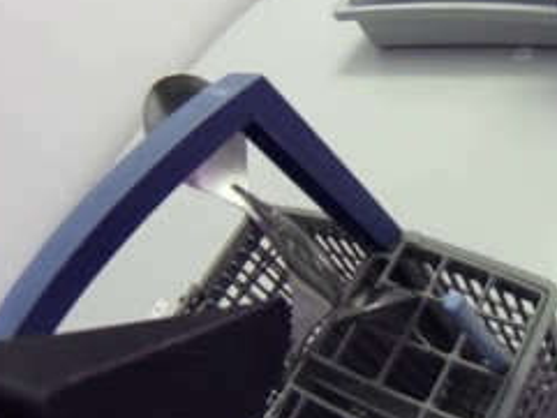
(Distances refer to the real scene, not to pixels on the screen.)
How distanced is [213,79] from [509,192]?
0.447m

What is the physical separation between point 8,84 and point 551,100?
1.952 feet

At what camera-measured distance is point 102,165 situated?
2.267 ft

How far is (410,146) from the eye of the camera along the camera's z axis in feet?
1.297

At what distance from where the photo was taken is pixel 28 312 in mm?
106

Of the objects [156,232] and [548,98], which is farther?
[156,232]

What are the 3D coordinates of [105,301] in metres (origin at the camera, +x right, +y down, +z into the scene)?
(-0.175, 0.090, 0.495)

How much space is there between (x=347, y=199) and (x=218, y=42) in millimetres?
633

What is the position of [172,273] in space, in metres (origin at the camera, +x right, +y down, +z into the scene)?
(-0.096, 0.057, 0.459)

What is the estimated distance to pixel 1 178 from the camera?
0.589m

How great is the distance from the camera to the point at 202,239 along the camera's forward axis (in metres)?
0.465

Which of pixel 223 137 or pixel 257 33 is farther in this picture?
pixel 257 33

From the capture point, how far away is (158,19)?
70.9cm

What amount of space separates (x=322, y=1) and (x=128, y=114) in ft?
1.005

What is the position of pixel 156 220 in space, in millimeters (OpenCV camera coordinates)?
(-126, 13, 528)

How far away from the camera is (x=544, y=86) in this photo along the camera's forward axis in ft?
1.166

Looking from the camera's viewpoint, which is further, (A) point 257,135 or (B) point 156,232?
(B) point 156,232

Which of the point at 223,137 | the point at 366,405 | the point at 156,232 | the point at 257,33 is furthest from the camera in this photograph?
the point at 257,33

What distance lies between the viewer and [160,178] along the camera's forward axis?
0.404 ft

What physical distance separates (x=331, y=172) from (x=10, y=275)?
588 millimetres

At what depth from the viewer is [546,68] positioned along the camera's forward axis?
36.5cm

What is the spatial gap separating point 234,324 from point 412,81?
0.402 meters

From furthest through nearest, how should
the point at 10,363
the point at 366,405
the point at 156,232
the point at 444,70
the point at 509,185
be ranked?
the point at 156,232, the point at 444,70, the point at 509,185, the point at 366,405, the point at 10,363
